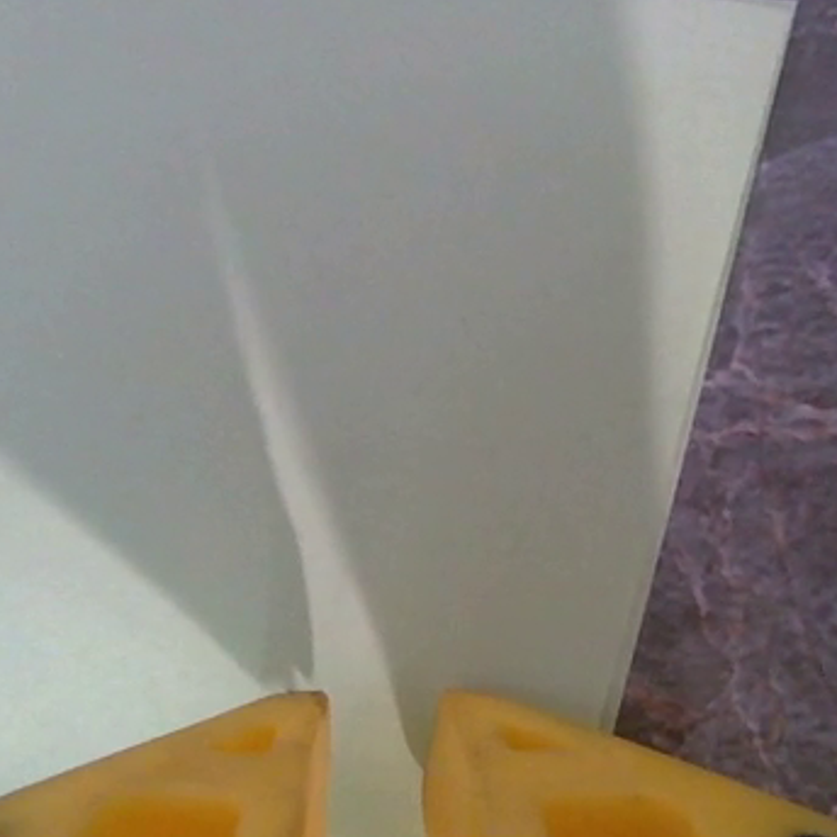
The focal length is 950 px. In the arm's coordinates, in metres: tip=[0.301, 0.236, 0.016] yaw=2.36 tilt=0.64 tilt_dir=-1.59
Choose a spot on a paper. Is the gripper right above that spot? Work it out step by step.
Paper: at (329, 242)
Where the gripper would land: (400, 731)
Error right in the image ≈ -0.008 m
Error up in the image ≈ 0.049 m
Image right, in the arm's axes = (cos(yaw), sin(yaw)) = (cos(2.36), sin(2.36)) = (-0.710, 0.704)
Image up, in the arm's axes = (-sin(yaw), cos(yaw)) = (-0.704, -0.710)
Move = error right × image right + error up × image up = -0.008 × (-0.710, 0.704) + 0.049 × (-0.704, -0.710) = (-0.029, -0.040) m
Goal = tip + move = (0.301, 0.236) + (-0.029, -0.040) = (0.272, 0.196) m
Distance to move = √((-0.029)² + (-0.040)²) = 0.049 m
Lined up (within 0.02 m)? 0.049 ≥ 0.02, so no
